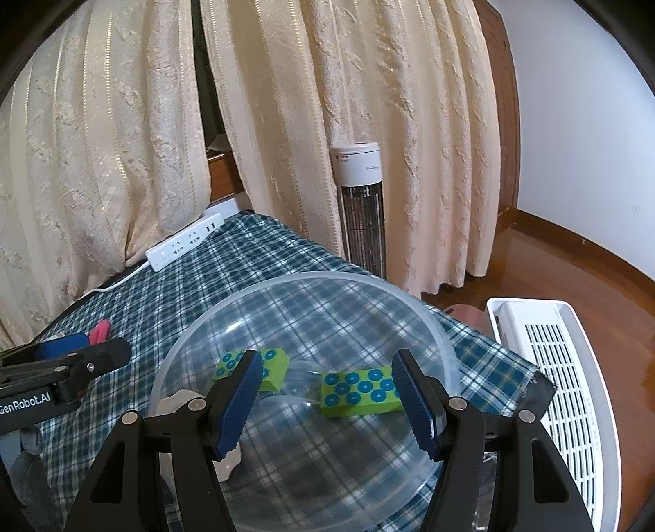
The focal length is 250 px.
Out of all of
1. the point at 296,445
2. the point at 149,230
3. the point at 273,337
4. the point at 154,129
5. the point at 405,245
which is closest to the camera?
the point at 296,445

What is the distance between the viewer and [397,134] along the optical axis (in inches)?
25.43

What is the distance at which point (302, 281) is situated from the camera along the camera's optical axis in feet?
0.83

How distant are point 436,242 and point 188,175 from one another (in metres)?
0.99

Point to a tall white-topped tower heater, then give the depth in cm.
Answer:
[360,204], 59.7 cm

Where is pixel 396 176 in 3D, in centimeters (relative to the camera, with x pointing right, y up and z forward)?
(21.4, 35.6, 72.8)

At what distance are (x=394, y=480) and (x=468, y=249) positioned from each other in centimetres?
133.4

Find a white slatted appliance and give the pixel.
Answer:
(556, 368)

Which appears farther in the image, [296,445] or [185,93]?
[185,93]

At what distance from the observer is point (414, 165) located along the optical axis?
2.216 ft

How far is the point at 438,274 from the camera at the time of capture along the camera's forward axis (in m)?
1.18

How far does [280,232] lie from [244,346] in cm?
25.7

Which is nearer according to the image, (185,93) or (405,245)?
(185,93)

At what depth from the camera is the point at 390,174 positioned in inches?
29.00

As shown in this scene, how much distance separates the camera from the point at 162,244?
415 millimetres

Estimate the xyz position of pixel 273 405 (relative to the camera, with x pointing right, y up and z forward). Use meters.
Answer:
(-0.042, -0.088, 0.172)

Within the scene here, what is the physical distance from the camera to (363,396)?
0.496 feet

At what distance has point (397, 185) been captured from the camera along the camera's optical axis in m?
0.74

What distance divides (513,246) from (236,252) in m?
2.01
